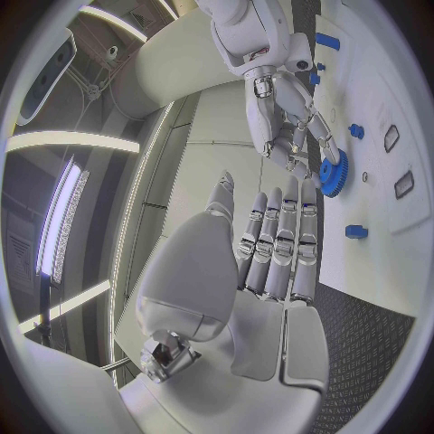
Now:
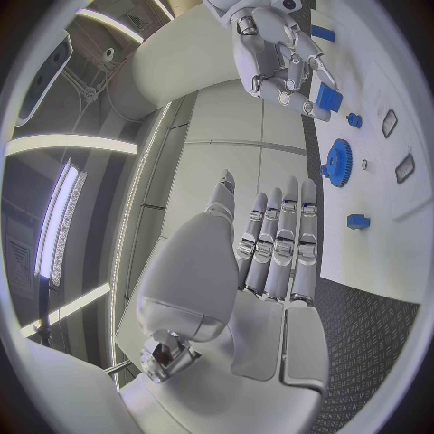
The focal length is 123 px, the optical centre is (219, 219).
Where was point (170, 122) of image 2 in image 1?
[172, 121]
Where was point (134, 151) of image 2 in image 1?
[136, 150]
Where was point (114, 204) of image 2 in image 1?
[115, 202]
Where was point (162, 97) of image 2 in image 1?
[165, 96]
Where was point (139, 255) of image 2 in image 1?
[140, 253]
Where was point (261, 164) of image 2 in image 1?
[263, 166]
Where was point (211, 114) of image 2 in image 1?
[213, 114]
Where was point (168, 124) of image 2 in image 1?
[171, 123]
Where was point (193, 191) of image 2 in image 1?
[194, 191]
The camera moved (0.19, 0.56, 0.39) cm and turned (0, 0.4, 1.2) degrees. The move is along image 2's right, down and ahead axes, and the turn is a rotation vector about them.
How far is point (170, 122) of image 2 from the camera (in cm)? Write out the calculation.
Match in image 1: (172, 121)
Lens distortion: too large to triangulate
Depth by eye ≈ 204.0 cm
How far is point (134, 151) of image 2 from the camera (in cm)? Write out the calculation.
Match in image 1: (136, 150)
Lens distortion: too large to triangulate
Depth by eye ≈ 145.7 cm
